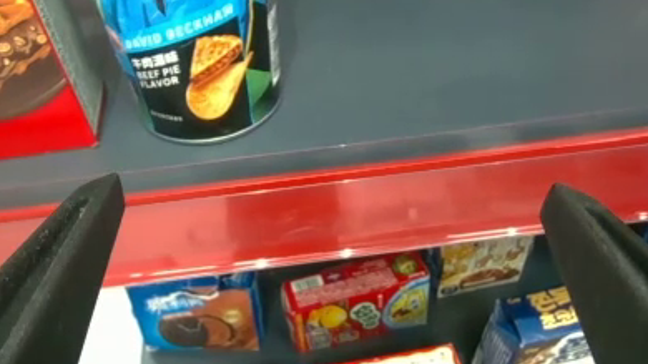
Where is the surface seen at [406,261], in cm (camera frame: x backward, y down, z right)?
(-55.5, 8.2, 8.3)

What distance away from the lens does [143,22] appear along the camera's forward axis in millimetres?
199

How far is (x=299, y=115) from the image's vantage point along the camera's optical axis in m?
0.24

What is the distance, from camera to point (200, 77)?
21.5 cm

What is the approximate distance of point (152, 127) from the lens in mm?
235

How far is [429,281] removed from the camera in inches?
23.82

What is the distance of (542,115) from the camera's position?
0.23m

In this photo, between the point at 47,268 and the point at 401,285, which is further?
the point at 401,285

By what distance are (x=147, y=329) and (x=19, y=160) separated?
376 mm

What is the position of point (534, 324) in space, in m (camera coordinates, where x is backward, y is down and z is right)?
(-0.435, 0.114, 0.167)

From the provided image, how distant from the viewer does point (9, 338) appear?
0.254 feet

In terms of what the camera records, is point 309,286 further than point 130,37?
Yes

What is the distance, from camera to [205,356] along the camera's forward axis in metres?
0.58

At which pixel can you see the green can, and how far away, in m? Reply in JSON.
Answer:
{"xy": [186, 40], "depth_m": 0.205}

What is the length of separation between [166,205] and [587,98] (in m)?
0.18

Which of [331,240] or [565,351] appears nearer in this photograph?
[331,240]

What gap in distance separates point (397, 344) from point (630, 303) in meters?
0.52

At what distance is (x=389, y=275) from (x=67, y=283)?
47.2 centimetres
